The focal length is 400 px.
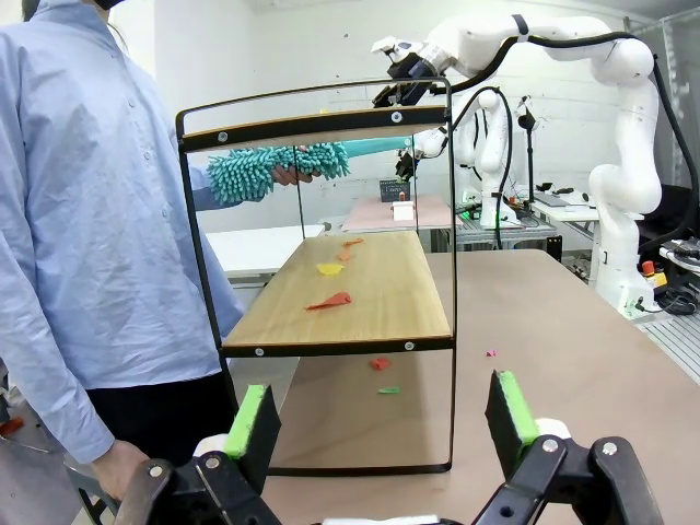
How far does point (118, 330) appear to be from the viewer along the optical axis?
1.358 ft

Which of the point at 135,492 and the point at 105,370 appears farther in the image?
the point at 105,370

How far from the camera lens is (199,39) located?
2107mm

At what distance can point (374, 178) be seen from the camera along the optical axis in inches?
140.18

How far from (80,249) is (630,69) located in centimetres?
107.4

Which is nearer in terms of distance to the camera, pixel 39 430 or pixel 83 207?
pixel 83 207

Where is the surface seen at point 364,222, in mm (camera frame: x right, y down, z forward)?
(76, -238, 2038)

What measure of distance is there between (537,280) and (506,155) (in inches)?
48.02

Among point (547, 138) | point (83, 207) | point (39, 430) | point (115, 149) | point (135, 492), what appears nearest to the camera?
point (135, 492)

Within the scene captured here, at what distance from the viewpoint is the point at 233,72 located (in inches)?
106.73

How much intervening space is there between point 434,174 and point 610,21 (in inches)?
104.76

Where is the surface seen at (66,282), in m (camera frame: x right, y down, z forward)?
(-0.315, 0.016, 0.361)

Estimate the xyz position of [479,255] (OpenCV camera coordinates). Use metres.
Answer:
(0.359, -0.037, 1.060)

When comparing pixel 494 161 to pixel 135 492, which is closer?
pixel 135 492

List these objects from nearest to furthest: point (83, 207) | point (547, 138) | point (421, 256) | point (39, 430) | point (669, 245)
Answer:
point (83, 207), point (421, 256), point (669, 245), point (39, 430), point (547, 138)

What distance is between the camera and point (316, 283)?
461mm

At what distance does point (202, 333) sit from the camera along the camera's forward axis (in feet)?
1.74

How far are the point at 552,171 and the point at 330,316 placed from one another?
3.67 meters

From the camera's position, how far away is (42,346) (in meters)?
0.31

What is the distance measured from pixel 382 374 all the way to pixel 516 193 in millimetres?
2464

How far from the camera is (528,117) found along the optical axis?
2.13 metres

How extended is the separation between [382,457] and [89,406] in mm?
325

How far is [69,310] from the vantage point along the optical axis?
0.37m
